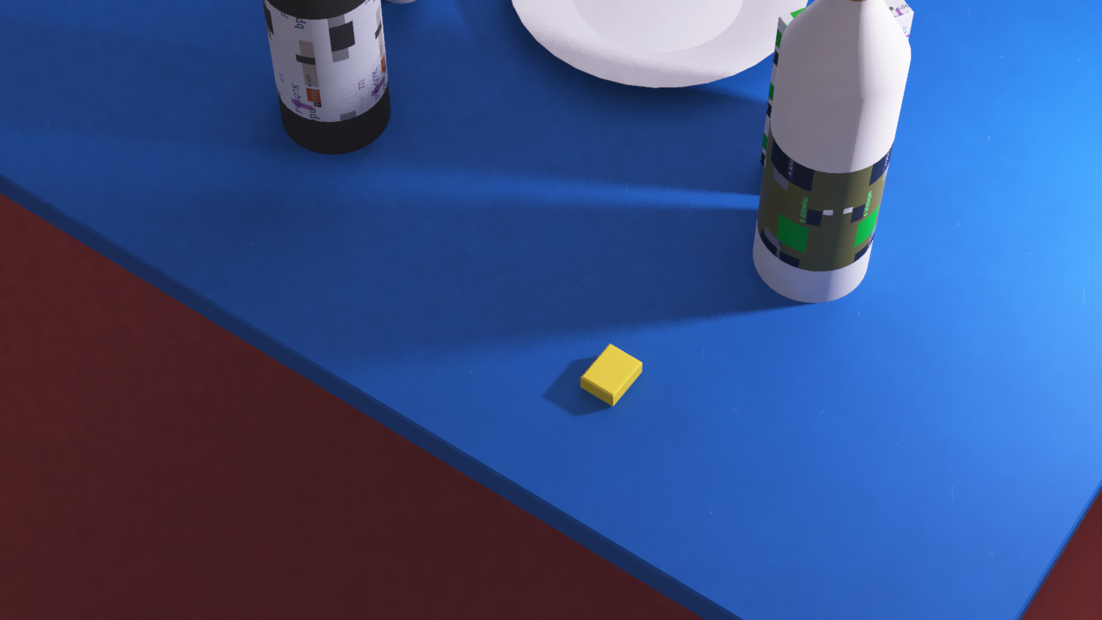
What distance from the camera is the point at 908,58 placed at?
1.39 meters

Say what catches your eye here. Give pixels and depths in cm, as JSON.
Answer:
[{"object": "block", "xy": [611, 374], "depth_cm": 151.0}]

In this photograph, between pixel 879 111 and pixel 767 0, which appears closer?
pixel 879 111

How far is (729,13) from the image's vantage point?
1.73 metres

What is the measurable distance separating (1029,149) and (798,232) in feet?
0.86

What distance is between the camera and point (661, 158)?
1647mm

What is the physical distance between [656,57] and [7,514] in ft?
3.81

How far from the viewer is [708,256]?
159.0cm

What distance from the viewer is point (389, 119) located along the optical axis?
1669mm

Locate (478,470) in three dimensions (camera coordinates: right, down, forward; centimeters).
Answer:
(-5.2, 11.5, 149.2)

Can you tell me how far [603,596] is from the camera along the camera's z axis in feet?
7.93

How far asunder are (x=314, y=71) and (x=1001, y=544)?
0.61m

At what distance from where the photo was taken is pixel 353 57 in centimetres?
156.7

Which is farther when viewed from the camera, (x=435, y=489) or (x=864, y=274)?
(x=435, y=489)

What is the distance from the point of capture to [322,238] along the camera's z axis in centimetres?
160.1

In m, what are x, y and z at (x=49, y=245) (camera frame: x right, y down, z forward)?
(-0.655, -0.085, 2.711)

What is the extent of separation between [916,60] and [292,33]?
51.9 centimetres

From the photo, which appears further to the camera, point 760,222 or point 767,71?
point 767,71
